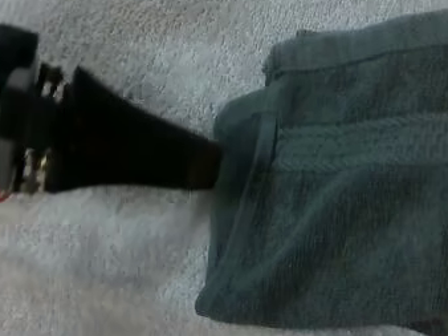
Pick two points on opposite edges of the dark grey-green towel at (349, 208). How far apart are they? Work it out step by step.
Physical span ~ 13.7 cm
Endpoints: (337, 325), (368, 27)
Span in the image = sqrt((368 - 337)**2 + (325 - 27)**2) = 300 px
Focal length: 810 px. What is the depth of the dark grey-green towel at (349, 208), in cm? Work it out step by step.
Distance = focal length * physical span / span in the image = 810 * 13.7 / 300 = 37.0 cm
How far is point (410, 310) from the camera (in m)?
0.333
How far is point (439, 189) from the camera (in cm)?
33.8
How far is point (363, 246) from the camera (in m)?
0.348
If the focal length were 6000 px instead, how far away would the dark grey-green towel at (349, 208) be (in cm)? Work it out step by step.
Distance = focal length * physical span / span in the image = 6000 * 13.7 / 300 = 274.0 cm
